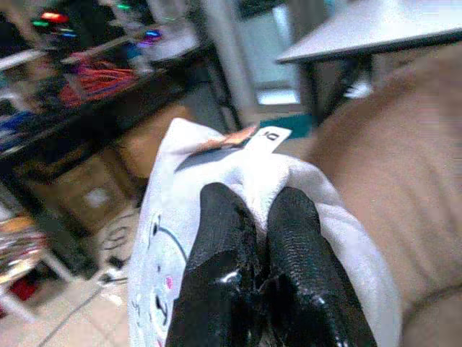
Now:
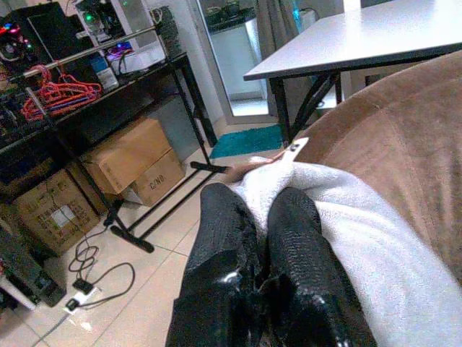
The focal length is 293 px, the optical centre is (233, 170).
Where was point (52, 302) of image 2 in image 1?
[87, 276]
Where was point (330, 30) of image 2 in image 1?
[365, 13]
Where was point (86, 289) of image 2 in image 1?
[117, 266]
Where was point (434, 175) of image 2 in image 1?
out of view
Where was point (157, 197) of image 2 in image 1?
hidden
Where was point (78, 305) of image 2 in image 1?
[110, 280]
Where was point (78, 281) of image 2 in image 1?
[110, 258]
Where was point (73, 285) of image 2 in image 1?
[106, 261]
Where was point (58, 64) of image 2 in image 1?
[94, 52]
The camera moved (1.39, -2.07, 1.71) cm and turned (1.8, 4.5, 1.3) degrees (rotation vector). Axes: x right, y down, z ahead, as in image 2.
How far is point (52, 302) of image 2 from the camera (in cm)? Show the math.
Same point in image 1: (87, 276)
Lens distortion: small
Without the rotation = (87, 276) rotated by (-1.8, -4.5, -1.3) degrees = (58, 295)
Parallax in y = 295 - 302 = -7 px, too small to triangulate
Depth ~ 126.5 cm
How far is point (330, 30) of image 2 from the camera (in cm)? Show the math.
Same point in image 1: (365, 13)
Lens distortion: small
Without the rotation = (365, 13) rotated by (-1.8, -4.5, -1.3) degrees = (333, 27)
Parallax in x = 333 - 330 = 3 px, too small to triangulate
Depth ~ 92.3 cm
